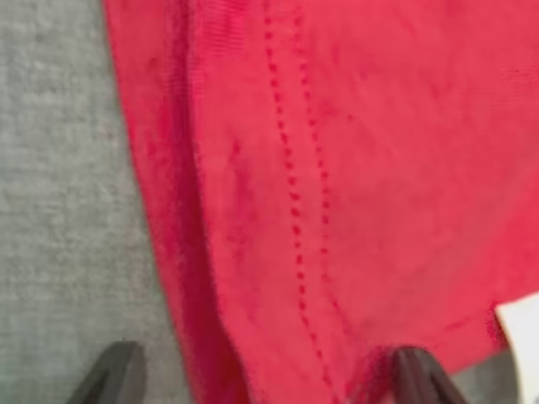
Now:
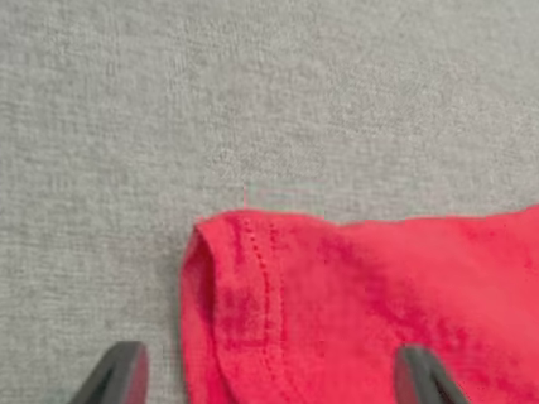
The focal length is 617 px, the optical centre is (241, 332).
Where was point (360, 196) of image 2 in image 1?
out of view
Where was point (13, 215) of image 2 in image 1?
out of view
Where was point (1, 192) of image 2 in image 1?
out of view
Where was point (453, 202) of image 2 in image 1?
out of view
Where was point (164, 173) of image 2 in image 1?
out of view
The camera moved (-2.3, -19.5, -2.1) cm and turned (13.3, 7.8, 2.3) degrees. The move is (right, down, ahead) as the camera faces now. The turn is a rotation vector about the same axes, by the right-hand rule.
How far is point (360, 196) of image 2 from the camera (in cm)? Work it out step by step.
Same point in image 1: out of view, so can't triangulate
Depth ≈ 18.8 cm
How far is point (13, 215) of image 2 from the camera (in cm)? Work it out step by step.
Same point in image 1: out of view, so can't triangulate
Depth ≈ 13.7 cm
